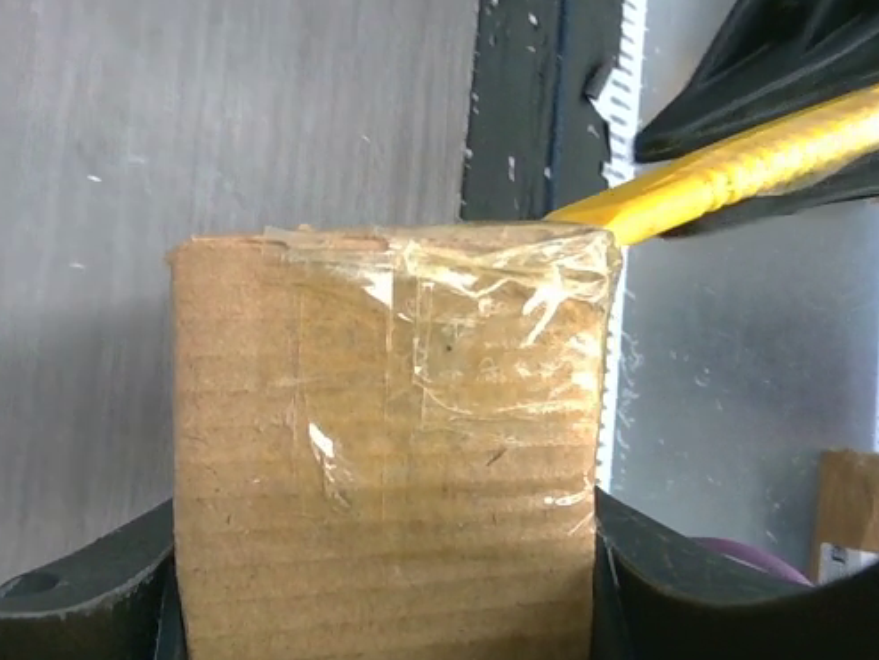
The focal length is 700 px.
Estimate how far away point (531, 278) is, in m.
0.08
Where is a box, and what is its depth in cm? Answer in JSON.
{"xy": [388, 392], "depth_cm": 7.9}
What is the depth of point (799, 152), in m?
0.14
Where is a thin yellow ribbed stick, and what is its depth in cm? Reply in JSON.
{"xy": [773, 157], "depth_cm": 14.2}
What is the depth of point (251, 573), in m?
0.08
